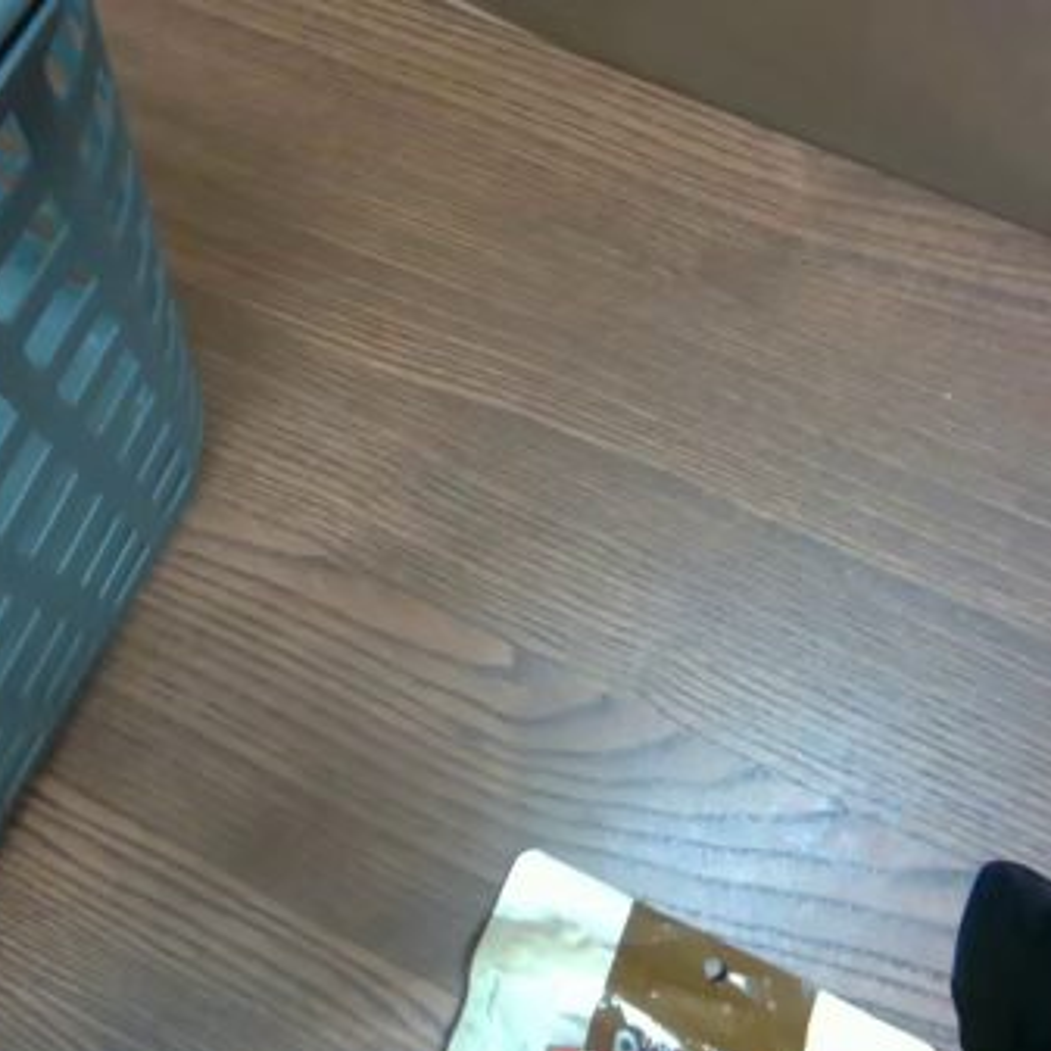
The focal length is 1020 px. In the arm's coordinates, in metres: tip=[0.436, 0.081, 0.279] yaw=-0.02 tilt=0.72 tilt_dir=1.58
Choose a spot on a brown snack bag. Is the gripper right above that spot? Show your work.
Brown snack bag: at (606, 980)
Spot straight below the gripper: (418, 861)
Error right in the picture ≈ 0.065 m
Error up in the picture ≈ -0.039 m
Picture right, in the arm's axes = (cos(yaw), sin(yaw)) = (cos(-0.02), sin(-0.02)) = (1.000, -0.020)
Picture up, in the arm's axes = (-sin(yaw), cos(yaw)) = (0.020, 1.000)
Move = error right × picture right + error up × picture up = 0.065 × (1.000, -0.020) + (-0.039) × (0.020, 1.000) = (0.064, -0.040) m
Target = tip + move = (0.436, 0.081) + (0.064, -0.040) = (0.500, 0.041) m
Length of the move = √(0.064² + (-0.040)²) = 0.075 m
Lined up (within 0.02 m)? 0.075 ≥ 0.02, so no
